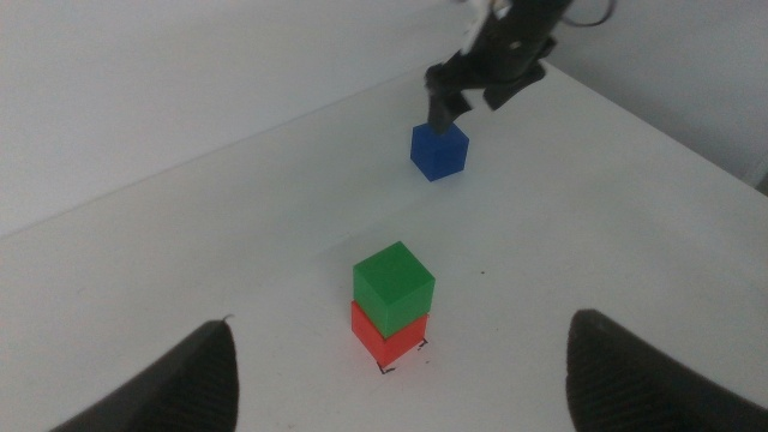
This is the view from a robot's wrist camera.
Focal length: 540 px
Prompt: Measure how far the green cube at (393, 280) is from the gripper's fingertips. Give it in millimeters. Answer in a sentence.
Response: Measured at the fingertips, my distance to the green cube at (393, 280) is 327 mm.

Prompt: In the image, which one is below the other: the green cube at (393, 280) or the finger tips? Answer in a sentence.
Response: In the image, the finger tips are below the green cube at (393, 280).

